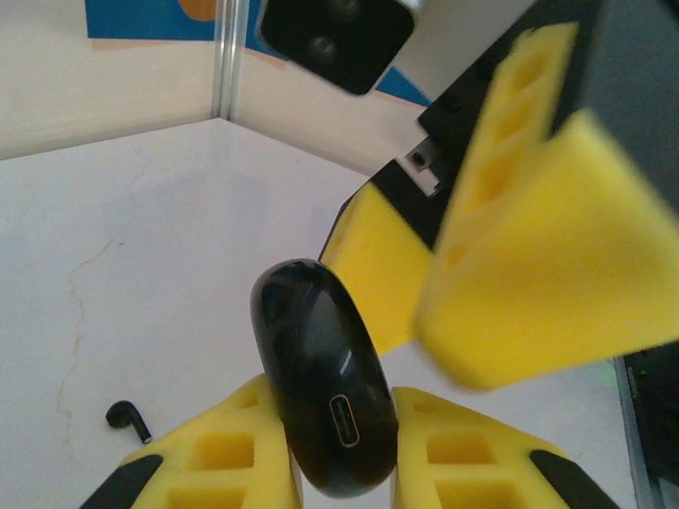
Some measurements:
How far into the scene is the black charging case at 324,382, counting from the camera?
6.6 centimeters
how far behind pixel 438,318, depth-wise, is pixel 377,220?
7.5 centimeters
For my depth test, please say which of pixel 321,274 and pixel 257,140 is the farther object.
pixel 257,140
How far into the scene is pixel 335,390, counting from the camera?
6.6 centimeters
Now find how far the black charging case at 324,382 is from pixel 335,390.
0.2 centimeters
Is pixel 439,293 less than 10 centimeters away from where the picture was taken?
yes
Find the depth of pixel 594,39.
6.0 centimeters
